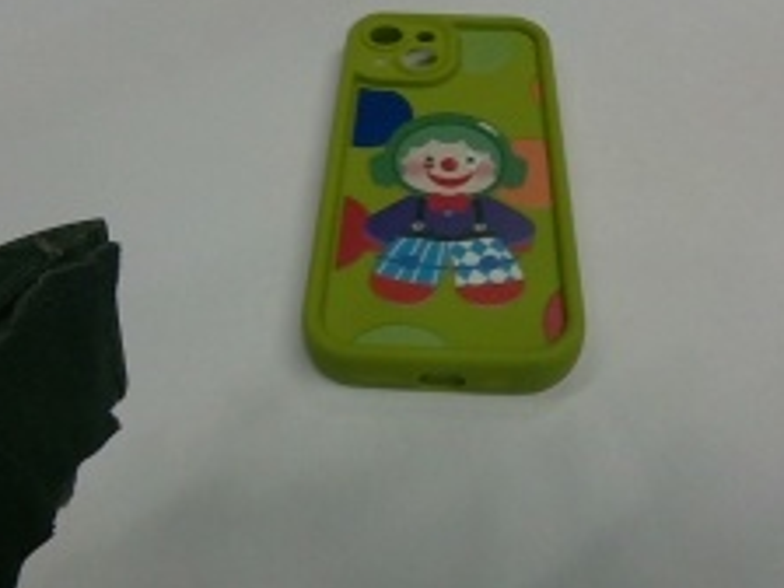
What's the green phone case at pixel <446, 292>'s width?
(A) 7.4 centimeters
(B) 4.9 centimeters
A
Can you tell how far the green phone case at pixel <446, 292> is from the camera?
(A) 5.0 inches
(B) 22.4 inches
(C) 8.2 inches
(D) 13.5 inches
C
